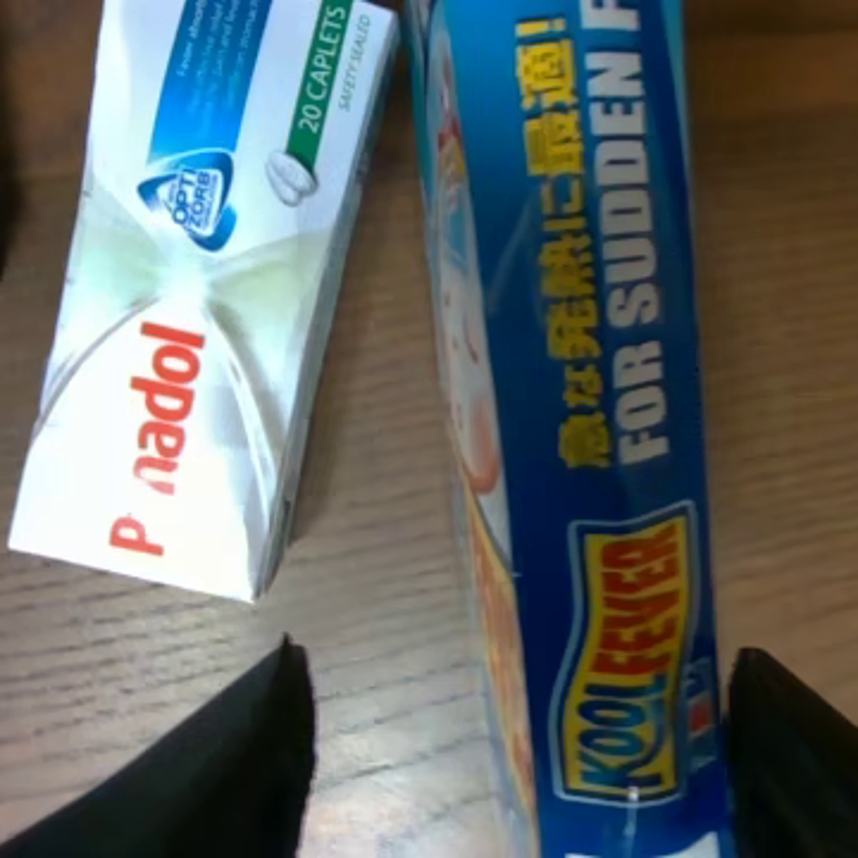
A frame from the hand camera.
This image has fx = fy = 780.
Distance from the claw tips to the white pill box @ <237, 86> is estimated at 11.6 centimeters.
